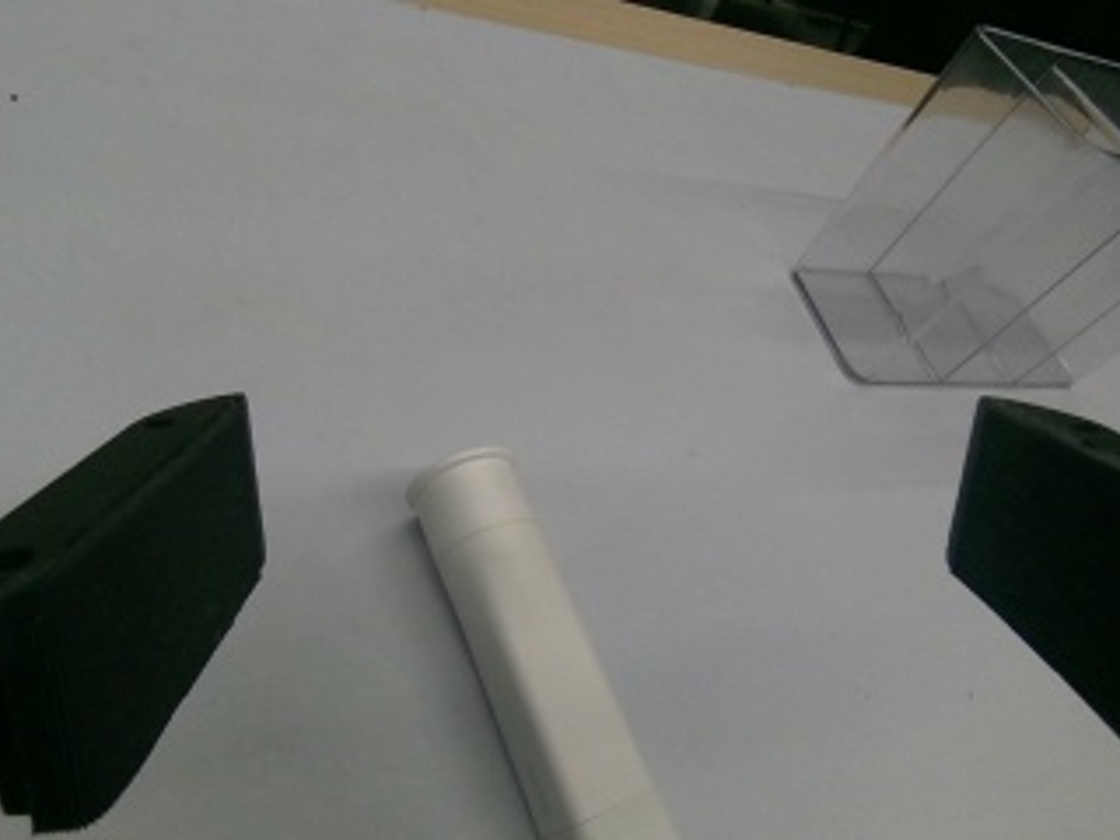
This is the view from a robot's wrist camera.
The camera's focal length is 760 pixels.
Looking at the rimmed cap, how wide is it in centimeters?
2.4 cm
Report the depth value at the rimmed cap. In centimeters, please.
16.7 cm
